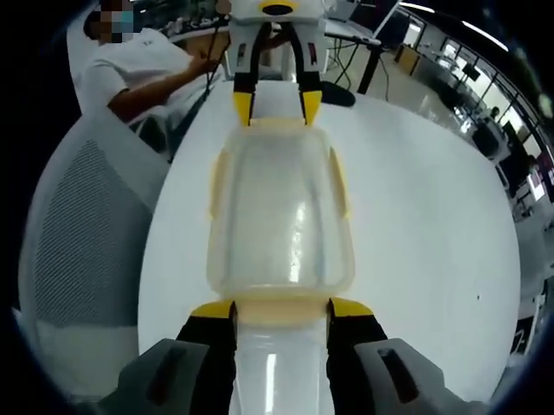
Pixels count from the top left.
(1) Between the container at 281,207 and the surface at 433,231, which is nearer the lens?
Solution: container at 281,207
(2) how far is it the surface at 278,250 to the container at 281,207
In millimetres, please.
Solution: 44
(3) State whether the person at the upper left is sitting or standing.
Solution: Sitting down
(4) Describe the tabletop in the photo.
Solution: It is a smooth, white tabletop.
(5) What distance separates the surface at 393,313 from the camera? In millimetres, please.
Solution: 178
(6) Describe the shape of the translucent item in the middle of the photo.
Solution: It is roughly rectangular with rounded corners.
